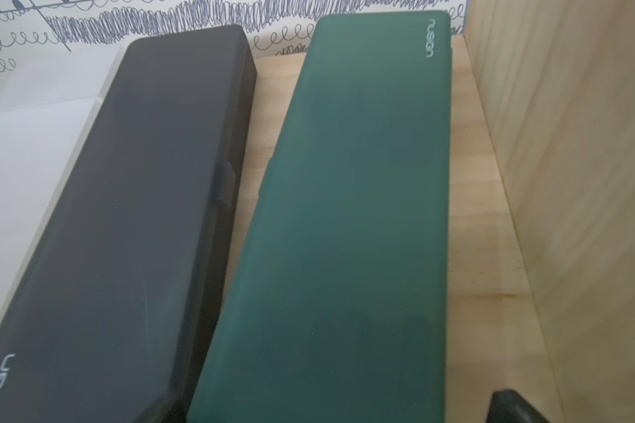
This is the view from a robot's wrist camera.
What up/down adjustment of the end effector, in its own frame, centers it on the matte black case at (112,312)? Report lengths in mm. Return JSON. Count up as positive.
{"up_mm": 4}
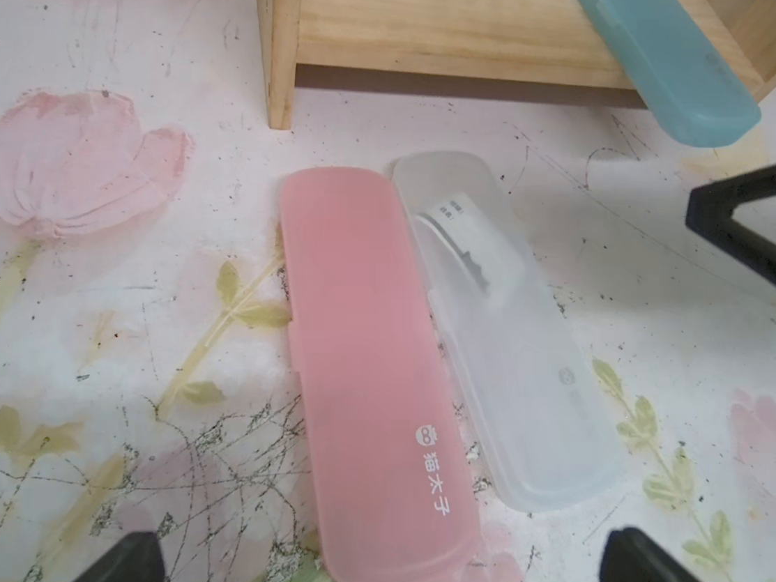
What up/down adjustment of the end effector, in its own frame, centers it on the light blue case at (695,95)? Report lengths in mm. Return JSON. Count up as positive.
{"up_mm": 57}
